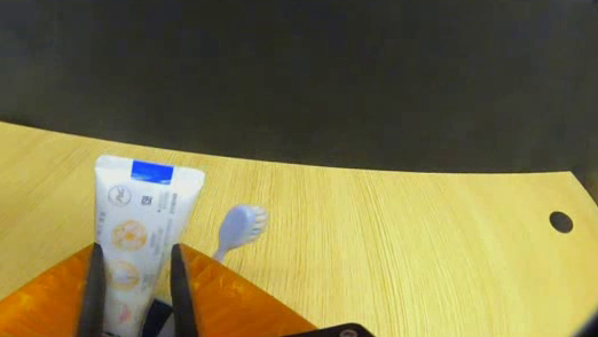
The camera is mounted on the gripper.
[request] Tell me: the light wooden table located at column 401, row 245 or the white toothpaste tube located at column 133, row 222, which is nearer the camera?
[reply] That's the white toothpaste tube.
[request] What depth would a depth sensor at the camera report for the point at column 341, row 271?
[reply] Roughly 308 mm.
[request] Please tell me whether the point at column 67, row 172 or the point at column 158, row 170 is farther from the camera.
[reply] The point at column 67, row 172, it's more distant.
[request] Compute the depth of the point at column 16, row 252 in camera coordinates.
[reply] Roughly 251 mm from the viewpoint.
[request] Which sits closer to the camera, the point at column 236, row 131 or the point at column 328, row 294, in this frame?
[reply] The point at column 328, row 294, I think.
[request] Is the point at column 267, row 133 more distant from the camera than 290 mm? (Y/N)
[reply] Y
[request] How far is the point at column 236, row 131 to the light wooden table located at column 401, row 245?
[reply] About 239 mm.
